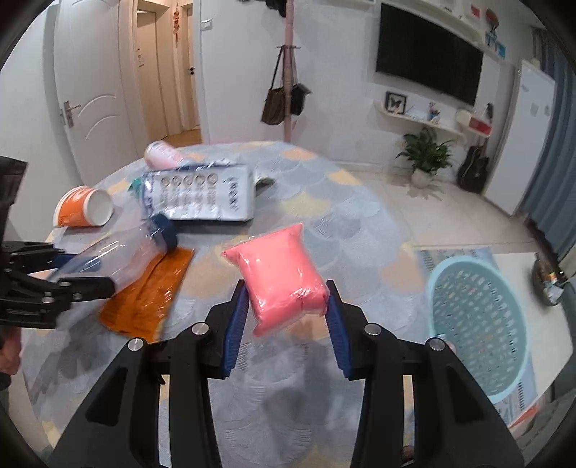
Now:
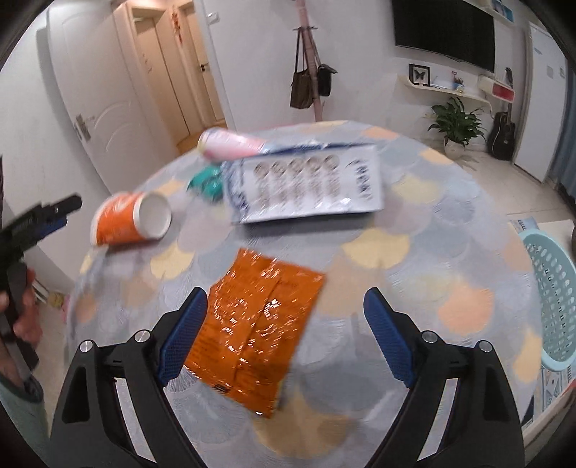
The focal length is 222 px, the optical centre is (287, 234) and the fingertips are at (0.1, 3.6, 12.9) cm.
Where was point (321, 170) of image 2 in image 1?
[204, 184]
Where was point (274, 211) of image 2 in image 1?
[168, 213]
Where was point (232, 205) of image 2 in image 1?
[143, 206]
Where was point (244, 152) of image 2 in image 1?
[169, 164]
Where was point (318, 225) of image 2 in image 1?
[205, 228]
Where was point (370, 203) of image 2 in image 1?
[237, 213]
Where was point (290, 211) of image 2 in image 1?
[178, 214]
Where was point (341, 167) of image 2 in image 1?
[219, 183]
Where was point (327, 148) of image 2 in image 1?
[211, 167]
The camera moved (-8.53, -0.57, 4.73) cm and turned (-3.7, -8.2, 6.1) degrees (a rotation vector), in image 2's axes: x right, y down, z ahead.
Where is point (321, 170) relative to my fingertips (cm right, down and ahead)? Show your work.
Match in image 1: (204, 184)
Lens distortion: too large to triangulate
Depth ≈ 16.9 cm
Right of the camera ≈ 2.7 cm
Down from the camera ≈ -5.0 cm
From the fingertips = (right, down, depth) − fingertips = (2.7, -5.0, 16.9) − (0.1, 3.6, 12.9) = (2.6, -8.6, 4.0) cm
Would the fingertips close on that exact spot? no
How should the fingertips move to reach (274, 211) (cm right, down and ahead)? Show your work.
Match in image 1: (168, 213)
Lens distortion: too large to triangulate
Depth ≈ 17.5 cm
Right of the camera = (x − centre x) × depth / focal length = (274 − 287) × 17.5 / 222 = -1.0 cm
Down from the camera = (y − centre y) × depth / focal length = (211 − 234) × 17.5 / 222 = -1.8 cm
From the fingertips = (right, down, depth) − fingertips = (-1.0, -1.8, 17.5) − (0.1, 3.6, 12.9) = (-1.1, -5.4, 4.6) cm
Would the fingertips close on that exact spot? no
